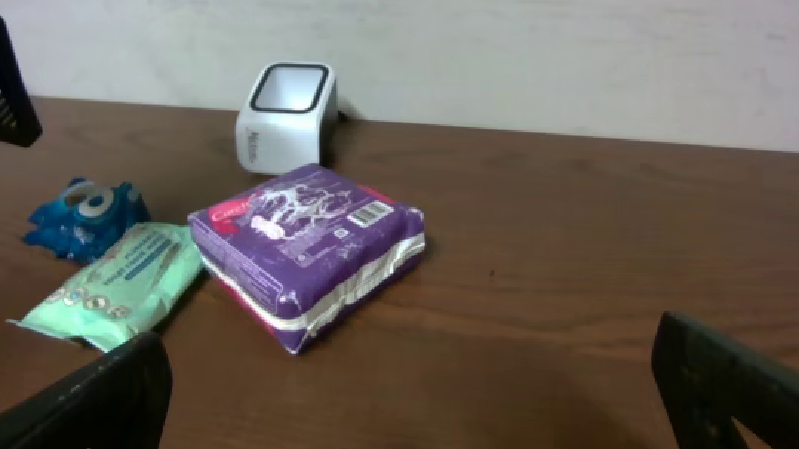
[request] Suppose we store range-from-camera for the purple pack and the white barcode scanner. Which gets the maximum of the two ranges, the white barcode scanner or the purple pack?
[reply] the white barcode scanner
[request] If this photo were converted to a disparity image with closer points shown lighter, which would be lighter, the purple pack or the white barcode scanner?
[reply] the purple pack
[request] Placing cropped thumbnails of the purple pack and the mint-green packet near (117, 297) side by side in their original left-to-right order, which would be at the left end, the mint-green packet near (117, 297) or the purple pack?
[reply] the mint-green packet
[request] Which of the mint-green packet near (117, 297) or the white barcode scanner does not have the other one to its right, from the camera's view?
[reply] the white barcode scanner
